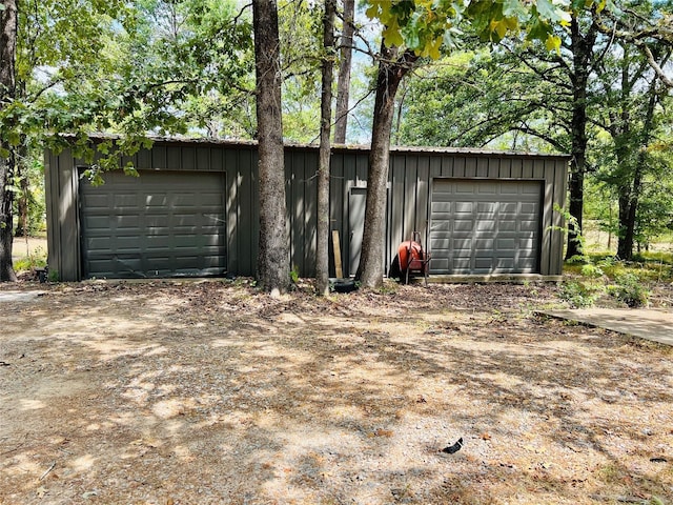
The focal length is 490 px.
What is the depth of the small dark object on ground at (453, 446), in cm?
246.7
